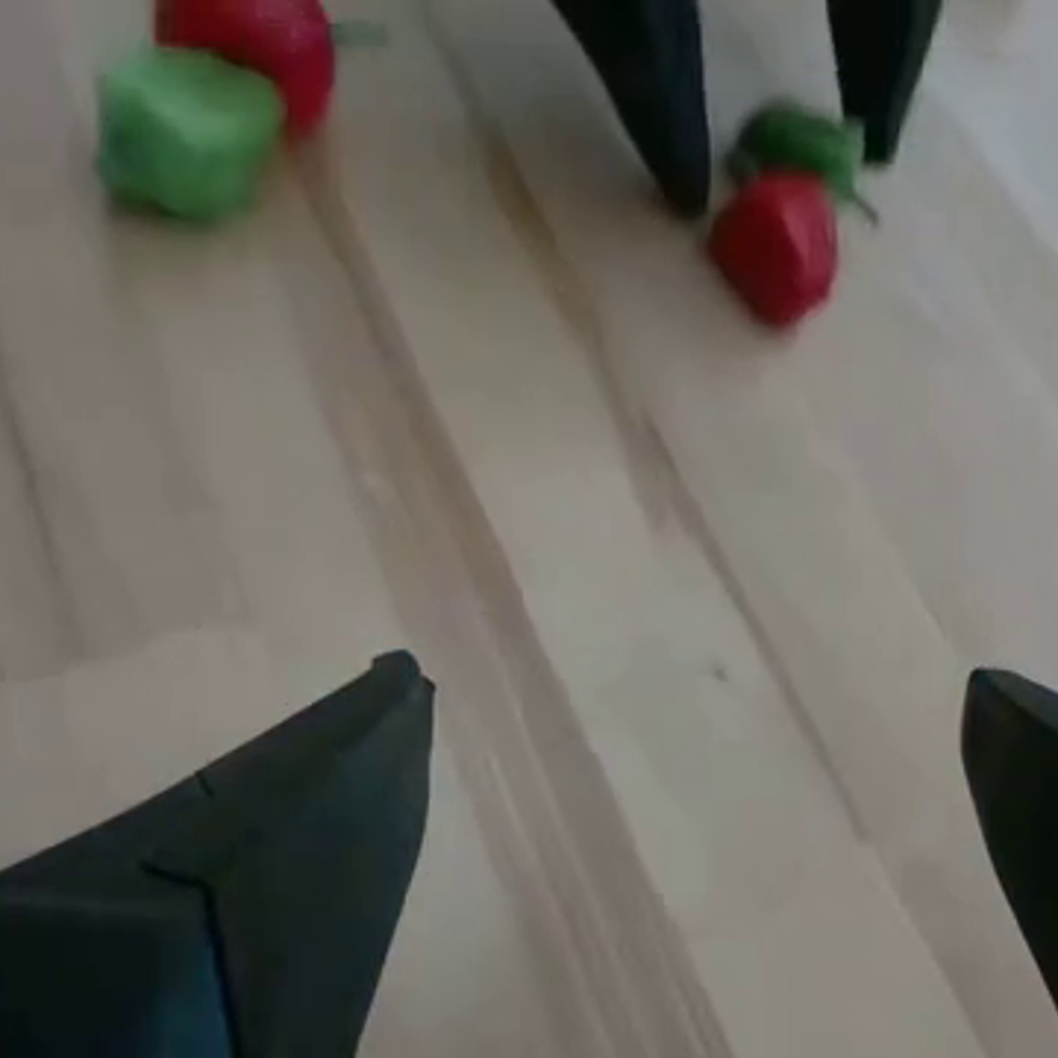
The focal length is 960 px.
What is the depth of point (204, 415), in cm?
17.3
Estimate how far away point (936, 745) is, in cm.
20.3
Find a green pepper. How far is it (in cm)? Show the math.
Pixel: (789, 136)
Opposite edges: (740, 135), (859, 168)
Span in the image = √((859 − 740)² + (168 − 135)²) = 123 px
True span ≈ 3.4 cm
Depth = focal length × true span ÷ span in the image = 960 × 3.4 ÷ 123 = 26.5 cm
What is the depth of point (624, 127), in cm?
24.1
